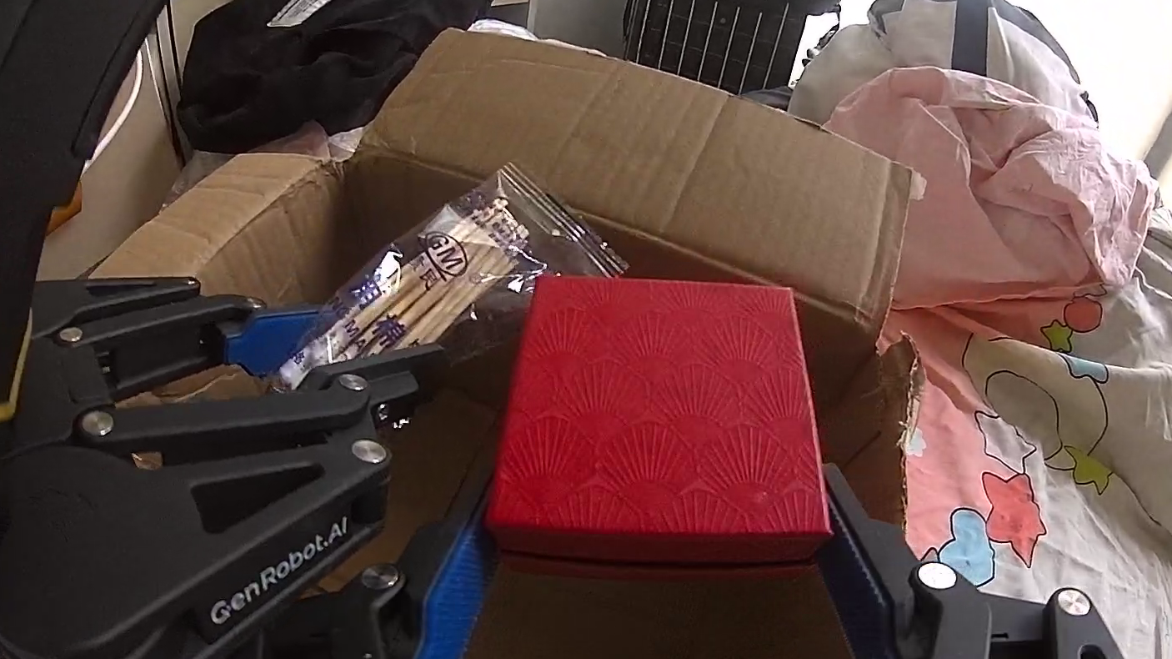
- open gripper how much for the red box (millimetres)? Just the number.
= 64
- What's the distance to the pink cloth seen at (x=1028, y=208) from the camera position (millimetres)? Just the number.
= 359
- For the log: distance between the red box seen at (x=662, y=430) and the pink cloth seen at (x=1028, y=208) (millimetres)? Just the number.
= 442
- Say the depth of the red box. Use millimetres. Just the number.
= 102
